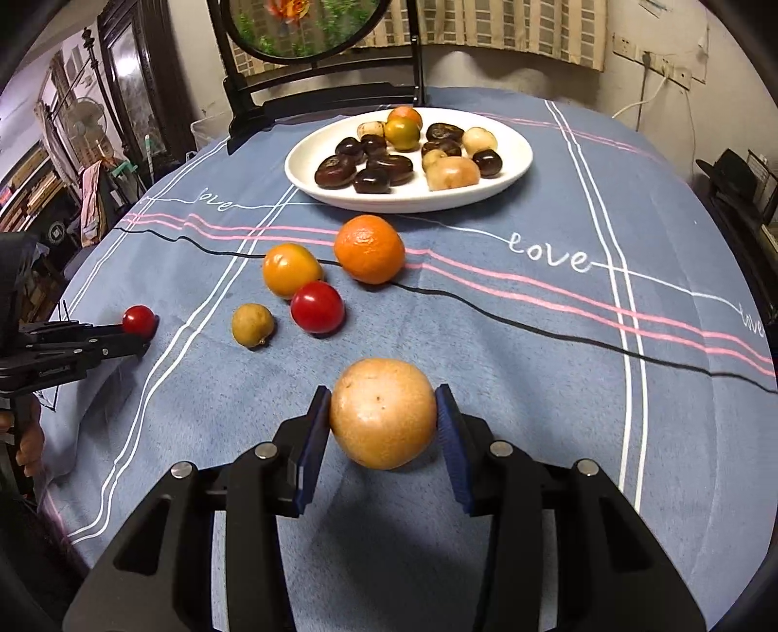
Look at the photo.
Question: How far away from the viewer does the white plate at column 409, row 198 sit, in centimetres?
Answer: Somewhere near 19.5 cm.

Question: Hey, how wide's the tan round fruit at column 382, row 409, in centimetres?
Answer: I'd estimate 4.1 cm.

Question: The red fruit at column 317, row 308 is how far from the camera, in centimetres?
Answer: That's 16.7 cm.

